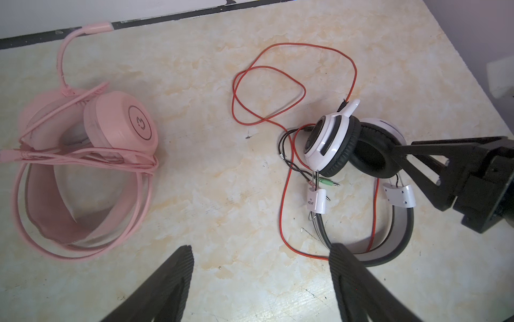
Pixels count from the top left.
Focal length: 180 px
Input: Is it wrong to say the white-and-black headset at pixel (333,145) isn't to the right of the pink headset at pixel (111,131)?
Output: yes
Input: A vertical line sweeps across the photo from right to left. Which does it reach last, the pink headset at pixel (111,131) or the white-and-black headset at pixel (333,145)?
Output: the pink headset
